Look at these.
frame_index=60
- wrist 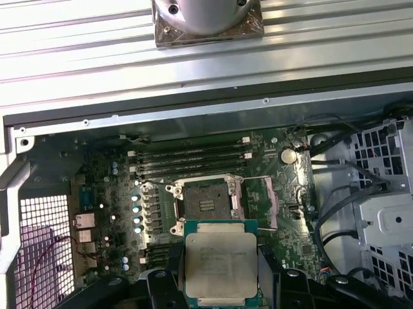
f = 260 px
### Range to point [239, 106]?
19.4 centimeters

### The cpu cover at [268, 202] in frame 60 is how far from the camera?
33.4 centimeters

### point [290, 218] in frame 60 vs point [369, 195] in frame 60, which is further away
point [290, 218] in frame 60

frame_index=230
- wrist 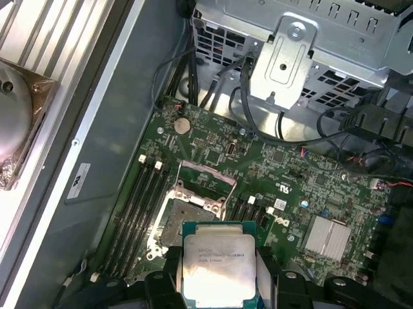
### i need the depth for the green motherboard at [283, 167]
31.1 centimeters

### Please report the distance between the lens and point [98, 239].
30.5 centimeters

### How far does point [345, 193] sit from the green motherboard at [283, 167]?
8.0 centimeters

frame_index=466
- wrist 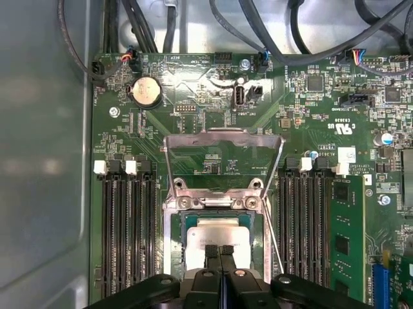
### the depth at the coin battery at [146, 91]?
17.9 centimeters

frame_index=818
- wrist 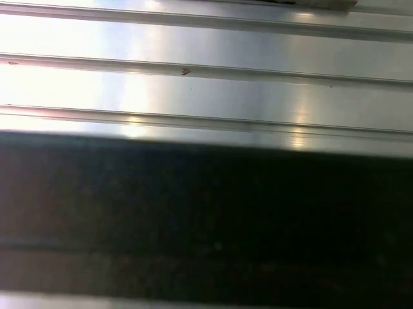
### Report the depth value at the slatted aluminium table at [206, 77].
19.8 centimeters

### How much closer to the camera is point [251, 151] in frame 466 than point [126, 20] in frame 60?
20.1 centimeters

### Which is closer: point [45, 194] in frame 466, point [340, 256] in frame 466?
point [45, 194] in frame 466

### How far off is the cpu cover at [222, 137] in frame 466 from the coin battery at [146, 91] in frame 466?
8.1 centimeters

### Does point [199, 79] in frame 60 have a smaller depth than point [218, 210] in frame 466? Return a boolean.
false

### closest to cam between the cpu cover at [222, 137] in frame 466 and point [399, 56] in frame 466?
the cpu cover at [222, 137] in frame 466

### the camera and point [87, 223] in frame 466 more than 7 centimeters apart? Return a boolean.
true

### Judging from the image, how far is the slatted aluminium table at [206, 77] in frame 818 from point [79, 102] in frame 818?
9.8 centimeters

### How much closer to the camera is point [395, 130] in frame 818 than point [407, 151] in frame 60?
6.5 centimeters

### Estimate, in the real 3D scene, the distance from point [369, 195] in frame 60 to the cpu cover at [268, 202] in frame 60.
11.6 centimeters

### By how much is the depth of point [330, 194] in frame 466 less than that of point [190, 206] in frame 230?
12.9 centimeters

